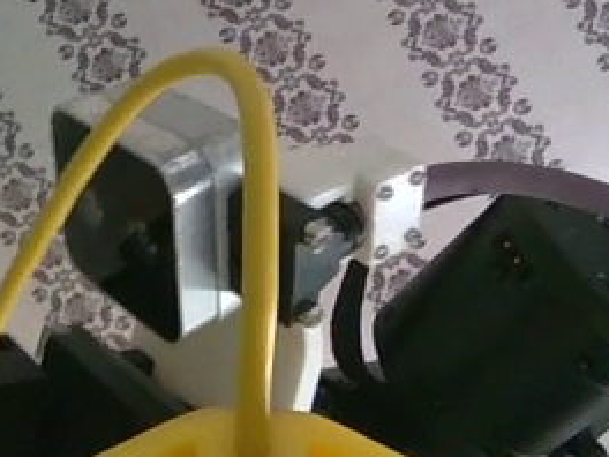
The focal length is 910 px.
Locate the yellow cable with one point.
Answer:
(252, 238)

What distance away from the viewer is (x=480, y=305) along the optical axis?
0.23 metres

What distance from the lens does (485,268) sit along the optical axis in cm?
22.9

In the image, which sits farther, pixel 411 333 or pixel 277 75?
pixel 277 75

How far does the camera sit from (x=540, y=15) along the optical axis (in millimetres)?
766

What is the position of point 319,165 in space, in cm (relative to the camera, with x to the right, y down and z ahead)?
(0.3, -1.3, 18.2)

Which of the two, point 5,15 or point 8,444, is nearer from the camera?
point 8,444

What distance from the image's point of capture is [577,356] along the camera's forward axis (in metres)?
0.22

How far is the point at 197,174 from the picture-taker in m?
0.17

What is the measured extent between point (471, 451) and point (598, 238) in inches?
2.49

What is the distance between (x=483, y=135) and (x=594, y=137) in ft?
0.30

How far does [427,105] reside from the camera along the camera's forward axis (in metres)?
0.78

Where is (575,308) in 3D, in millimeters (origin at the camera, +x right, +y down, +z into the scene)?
(62, 18, 216)

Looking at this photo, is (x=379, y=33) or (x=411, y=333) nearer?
(x=411, y=333)

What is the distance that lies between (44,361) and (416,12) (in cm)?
62.0

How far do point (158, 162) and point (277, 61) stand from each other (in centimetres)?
63.2

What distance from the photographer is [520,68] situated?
0.78 meters

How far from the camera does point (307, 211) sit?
17.4cm
